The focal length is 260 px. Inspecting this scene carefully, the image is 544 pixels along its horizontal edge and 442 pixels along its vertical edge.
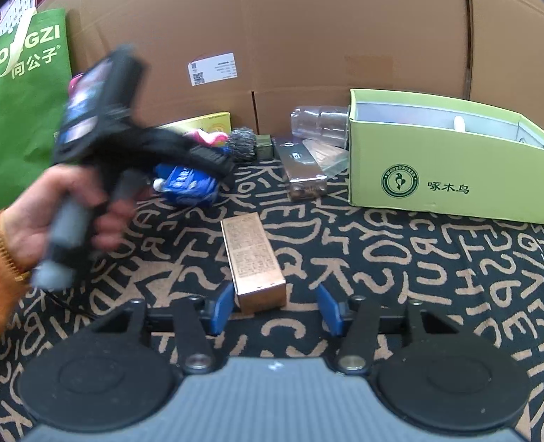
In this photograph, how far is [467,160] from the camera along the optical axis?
18.6cm

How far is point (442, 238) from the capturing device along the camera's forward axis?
20.4 cm

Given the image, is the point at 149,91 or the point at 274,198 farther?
the point at 149,91

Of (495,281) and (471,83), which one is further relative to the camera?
(471,83)

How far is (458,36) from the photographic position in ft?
0.78

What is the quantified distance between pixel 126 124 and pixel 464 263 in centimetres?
27.0

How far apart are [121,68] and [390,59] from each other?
1.107 feet

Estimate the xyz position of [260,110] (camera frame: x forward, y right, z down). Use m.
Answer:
(0.384, -0.019, -0.171)

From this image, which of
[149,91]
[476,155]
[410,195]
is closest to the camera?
[476,155]

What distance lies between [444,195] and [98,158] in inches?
11.31

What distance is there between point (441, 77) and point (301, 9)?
0.22 meters

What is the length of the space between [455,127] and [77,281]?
44.8 cm

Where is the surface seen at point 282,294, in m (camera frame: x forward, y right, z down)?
(0.164, 0.006, 0.047)

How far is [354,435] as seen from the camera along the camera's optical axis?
0.03 metres

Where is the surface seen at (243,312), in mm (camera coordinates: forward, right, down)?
(165, -19, 60)

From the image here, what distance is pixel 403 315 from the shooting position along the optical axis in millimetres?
81

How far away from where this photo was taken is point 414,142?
0.641ft

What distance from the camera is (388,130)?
0.646 feet

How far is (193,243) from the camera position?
23.4 cm

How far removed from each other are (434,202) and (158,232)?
27.7 centimetres

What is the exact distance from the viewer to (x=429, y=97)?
0.937 feet

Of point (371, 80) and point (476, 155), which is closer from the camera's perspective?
point (476, 155)

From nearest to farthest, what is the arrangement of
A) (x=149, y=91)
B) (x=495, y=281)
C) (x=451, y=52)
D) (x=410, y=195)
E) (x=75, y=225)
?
(x=75, y=225)
(x=495, y=281)
(x=410, y=195)
(x=451, y=52)
(x=149, y=91)
